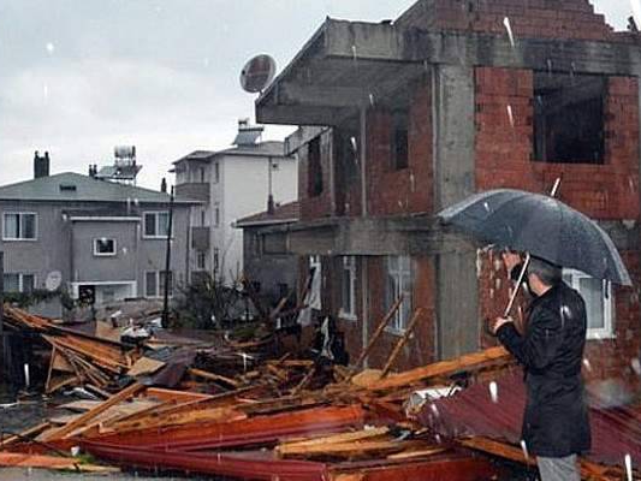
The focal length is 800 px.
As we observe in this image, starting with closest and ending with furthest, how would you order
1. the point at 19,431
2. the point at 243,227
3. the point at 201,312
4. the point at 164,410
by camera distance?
1. the point at 164,410
2. the point at 19,431
3. the point at 201,312
4. the point at 243,227

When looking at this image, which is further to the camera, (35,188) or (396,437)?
(35,188)

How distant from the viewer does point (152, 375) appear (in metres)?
13.1

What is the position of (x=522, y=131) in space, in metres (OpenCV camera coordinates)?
(2.95, -1.59, 11.55)

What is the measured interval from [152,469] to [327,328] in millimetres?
9194

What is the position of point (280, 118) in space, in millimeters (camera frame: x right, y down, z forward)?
(-767, -2363, 15465)

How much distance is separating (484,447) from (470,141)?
5.85 meters

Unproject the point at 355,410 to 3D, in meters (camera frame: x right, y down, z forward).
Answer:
(0.34, 1.65, 7.74)

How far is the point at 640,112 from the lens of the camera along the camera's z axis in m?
12.1

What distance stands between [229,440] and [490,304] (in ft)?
17.5

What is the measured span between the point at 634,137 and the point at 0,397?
11.1 m

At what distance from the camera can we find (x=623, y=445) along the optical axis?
248 inches

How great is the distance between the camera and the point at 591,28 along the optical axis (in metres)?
12.6

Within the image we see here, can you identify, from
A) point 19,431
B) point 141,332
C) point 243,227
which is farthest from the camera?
point 243,227

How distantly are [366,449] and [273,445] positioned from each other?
96cm

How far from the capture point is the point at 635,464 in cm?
612

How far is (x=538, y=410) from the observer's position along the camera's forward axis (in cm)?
475

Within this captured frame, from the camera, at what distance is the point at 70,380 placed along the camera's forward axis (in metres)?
14.0

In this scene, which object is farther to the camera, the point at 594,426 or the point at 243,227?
the point at 243,227

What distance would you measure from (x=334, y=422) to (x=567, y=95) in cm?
818

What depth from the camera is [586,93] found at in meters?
12.9

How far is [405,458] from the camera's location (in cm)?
666

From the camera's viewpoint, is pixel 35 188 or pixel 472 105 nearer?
pixel 472 105
